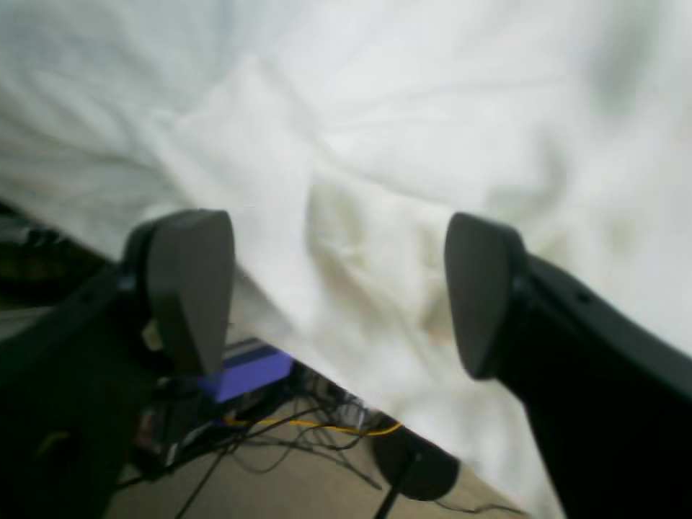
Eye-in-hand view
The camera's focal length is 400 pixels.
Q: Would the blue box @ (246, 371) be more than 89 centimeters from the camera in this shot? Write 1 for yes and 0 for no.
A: 0
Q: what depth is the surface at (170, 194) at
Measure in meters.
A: Maybe 0.300 meters.
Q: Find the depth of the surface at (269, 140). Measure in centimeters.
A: 25.5 centimeters or so.
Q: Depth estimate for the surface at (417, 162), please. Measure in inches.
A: Approximately 9.5 inches.
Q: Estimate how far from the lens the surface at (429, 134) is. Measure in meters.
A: Depth: 0.243 meters.
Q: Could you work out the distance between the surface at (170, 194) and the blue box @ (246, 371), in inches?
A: 7.0 inches or so.
